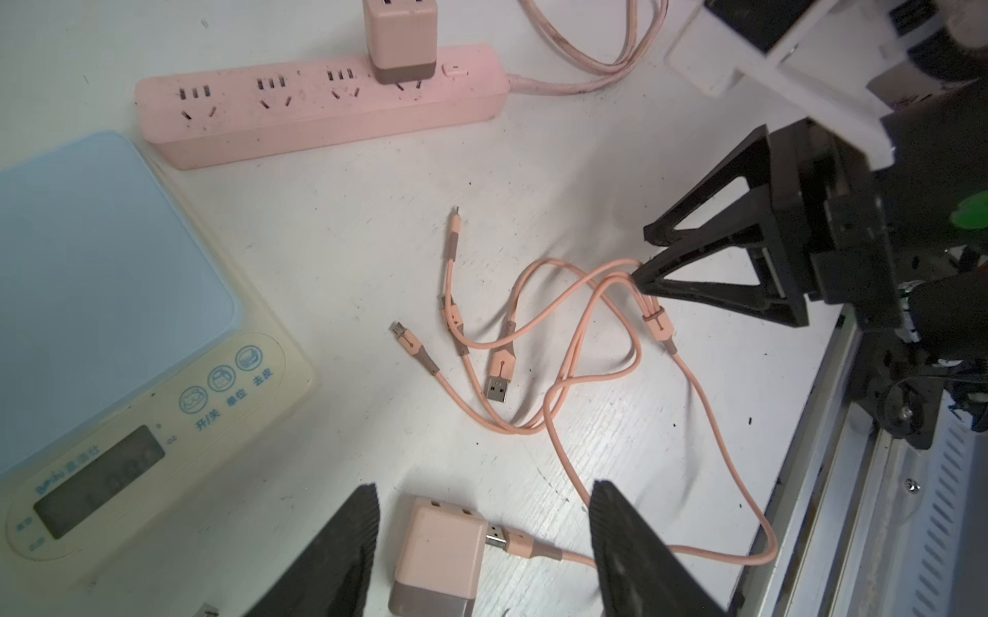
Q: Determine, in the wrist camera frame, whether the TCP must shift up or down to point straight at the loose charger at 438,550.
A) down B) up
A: A
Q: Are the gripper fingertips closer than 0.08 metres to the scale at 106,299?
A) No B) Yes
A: A
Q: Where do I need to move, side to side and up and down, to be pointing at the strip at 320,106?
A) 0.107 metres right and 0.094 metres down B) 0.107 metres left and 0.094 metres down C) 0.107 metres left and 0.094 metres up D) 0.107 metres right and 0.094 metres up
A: C
